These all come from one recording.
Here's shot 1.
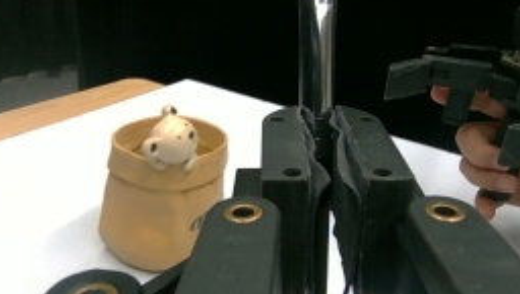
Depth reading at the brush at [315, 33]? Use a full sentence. Relative to the camera, the brush at [315, 33] sits at a depth of 92 millimetres.
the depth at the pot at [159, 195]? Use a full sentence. The camera is separated from the pot at [159, 195] by 262 millimetres.
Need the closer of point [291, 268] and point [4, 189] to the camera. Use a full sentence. Between point [291, 268] and point [4, 189], the one closer to the camera is point [291, 268].
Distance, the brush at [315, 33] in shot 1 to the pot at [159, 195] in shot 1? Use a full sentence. The estimated distance from the pot at [159, 195] in shot 1 to the brush at [315, 33] in shot 1 is 191 millimetres.
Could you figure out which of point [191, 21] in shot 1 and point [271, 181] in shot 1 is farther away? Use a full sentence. As for point [191, 21] in shot 1 and point [271, 181] in shot 1, the farther away is point [191, 21] in shot 1.
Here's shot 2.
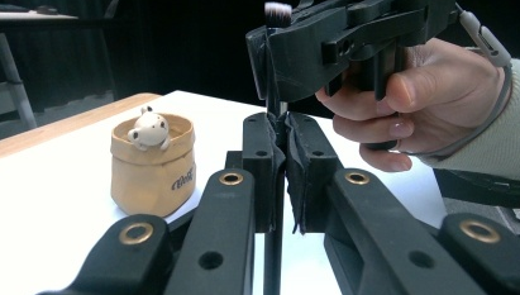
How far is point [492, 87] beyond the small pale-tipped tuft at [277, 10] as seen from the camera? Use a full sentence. From the viewpoint, point [492, 87] is farther than the small pale-tipped tuft at [277, 10] by approximately 77 millimetres.
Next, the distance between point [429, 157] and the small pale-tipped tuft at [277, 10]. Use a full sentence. The 3D distance between point [429, 157] and the small pale-tipped tuft at [277, 10] comes to 191 millimetres.
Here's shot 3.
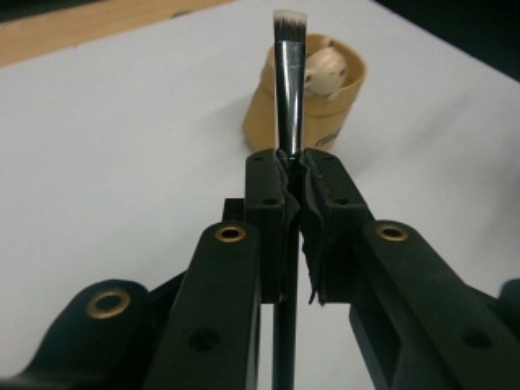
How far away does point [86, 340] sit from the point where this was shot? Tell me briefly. Point [86, 340] is at a depth of 51 millimetres.
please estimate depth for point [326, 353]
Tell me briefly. Point [326, 353] appears at a camera distance of 210 millimetres.
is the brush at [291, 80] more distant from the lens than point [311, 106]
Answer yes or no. No
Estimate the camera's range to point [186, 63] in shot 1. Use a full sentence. The distance from the camera to point [186, 63] in shot 1 is 1253 millimetres.
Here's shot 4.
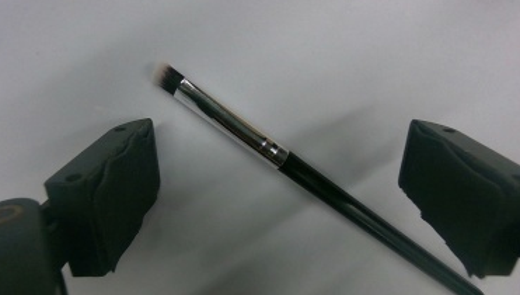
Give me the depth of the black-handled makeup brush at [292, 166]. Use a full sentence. Relative to the camera, the black-handled makeup brush at [292, 166] sits at a depth of 109 millimetres.
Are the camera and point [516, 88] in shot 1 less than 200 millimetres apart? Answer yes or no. No
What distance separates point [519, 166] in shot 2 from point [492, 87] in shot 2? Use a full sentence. The distance from point [519, 166] in shot 2 to point [492, 87] in shot 2 is 77 millimetres.
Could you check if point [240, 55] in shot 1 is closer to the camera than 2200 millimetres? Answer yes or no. Yes
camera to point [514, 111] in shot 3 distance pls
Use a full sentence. Seen from the camera, point [514, 111] in shot 3 lies at a depth of 399 millimetres.
